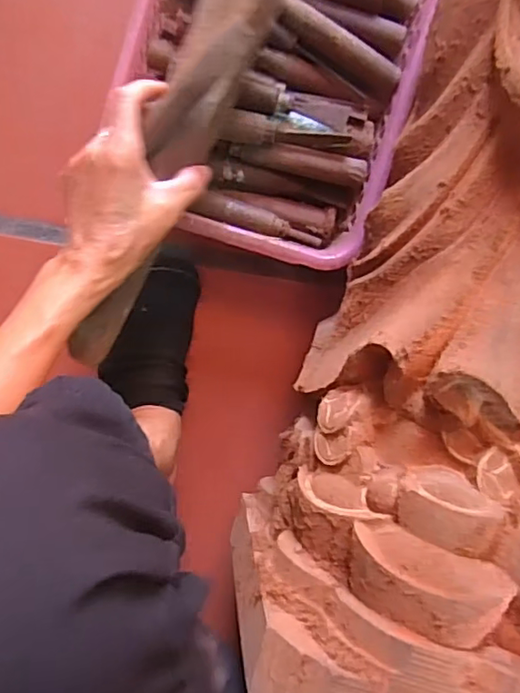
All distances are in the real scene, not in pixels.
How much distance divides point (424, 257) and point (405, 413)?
0.310 ft

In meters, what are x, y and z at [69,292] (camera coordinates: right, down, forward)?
(-0.125, -0.035, 0.366)

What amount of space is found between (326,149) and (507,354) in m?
0.253

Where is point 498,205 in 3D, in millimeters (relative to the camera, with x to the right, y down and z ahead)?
(132, -79, 338)

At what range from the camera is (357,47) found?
1.543 ft

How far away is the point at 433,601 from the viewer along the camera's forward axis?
29.2 centimetres

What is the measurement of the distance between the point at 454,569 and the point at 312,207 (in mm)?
313

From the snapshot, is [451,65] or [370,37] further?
[370,37]

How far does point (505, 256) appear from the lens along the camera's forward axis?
330mm

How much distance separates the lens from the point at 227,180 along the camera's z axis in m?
0.491

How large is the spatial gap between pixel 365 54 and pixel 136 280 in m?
0.259

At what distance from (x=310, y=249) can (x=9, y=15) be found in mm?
377

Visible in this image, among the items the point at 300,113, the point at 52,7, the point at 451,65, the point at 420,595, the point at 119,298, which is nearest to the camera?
the point at 420,595

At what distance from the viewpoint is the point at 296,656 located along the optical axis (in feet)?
0.972

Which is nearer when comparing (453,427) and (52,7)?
(453,427)

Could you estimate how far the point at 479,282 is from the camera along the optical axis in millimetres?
332

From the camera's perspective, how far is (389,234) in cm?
38.4

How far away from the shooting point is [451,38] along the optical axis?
38.7 cm

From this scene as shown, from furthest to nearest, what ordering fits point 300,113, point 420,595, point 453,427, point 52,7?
point 52,7 → point 300,113 → point 453,427 → point 420,595

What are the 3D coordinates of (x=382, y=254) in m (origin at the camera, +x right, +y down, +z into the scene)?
(0.079, -0.061, 0.389)

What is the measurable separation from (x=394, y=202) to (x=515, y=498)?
19.2cm

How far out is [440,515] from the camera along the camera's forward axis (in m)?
0.301

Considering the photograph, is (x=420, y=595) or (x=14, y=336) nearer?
(x=420, y=595)
